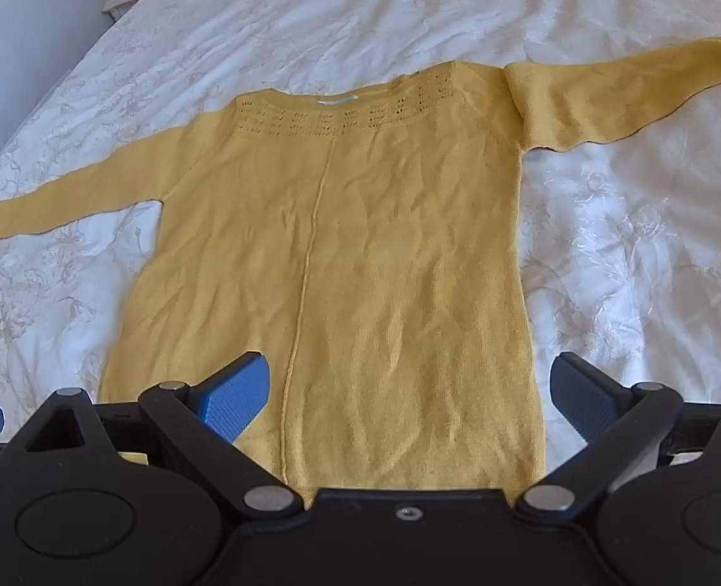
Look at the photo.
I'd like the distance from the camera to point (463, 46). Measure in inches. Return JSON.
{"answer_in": 21.1}
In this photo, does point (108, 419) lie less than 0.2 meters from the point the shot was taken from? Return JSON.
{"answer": true}
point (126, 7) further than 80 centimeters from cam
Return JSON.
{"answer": true}
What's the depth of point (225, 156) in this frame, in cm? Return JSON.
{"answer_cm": 54.0}
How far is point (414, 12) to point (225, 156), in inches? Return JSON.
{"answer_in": 14.0}
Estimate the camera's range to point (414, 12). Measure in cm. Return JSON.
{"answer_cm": 61.5}
